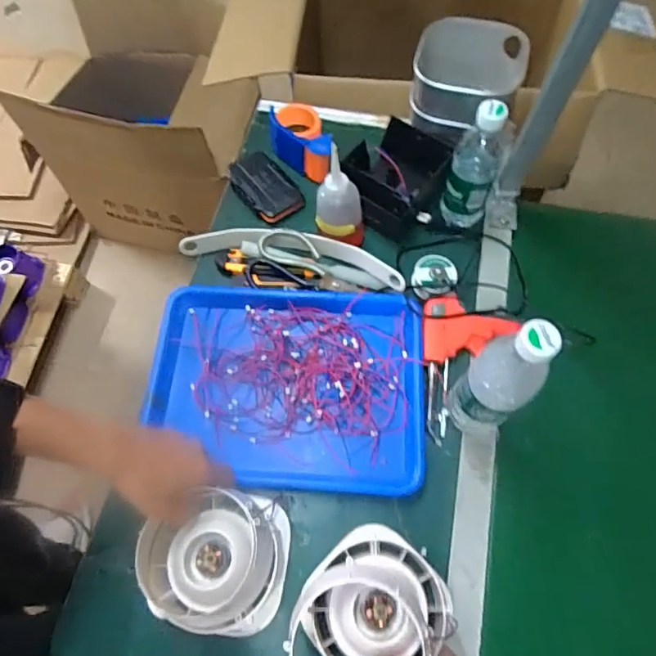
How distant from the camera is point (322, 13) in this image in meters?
1.20

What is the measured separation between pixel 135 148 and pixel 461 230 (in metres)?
0.81

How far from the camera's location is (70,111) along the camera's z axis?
1.10 metres

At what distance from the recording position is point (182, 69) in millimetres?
1424

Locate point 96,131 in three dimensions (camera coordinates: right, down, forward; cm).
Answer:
(-51.9, -44.1, 111.8)

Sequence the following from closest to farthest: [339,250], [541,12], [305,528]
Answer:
[305,528], [339,250], [541,12]

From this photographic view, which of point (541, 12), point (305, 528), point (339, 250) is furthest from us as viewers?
point (541, 12)

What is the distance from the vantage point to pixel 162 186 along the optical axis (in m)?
1.26

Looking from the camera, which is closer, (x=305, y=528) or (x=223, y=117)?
(x=305, y=528)

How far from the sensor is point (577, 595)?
0.80 m

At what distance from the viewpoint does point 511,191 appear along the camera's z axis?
71.6 cm

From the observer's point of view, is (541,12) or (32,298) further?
(32,298)

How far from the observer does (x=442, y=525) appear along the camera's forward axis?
56.1 centimetres

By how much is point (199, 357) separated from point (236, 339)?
0.174ft

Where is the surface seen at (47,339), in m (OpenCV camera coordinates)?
(-0.781, 0.033, 1.389)

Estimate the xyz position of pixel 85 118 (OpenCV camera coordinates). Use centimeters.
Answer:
(-53.2, -46.1, 109.3)

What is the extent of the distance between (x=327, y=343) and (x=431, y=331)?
5.25 inches

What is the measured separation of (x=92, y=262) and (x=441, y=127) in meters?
1.23

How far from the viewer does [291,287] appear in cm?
67.1

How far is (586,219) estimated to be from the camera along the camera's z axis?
0.76m

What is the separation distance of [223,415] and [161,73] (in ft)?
4.14

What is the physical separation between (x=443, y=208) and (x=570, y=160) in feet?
1.16
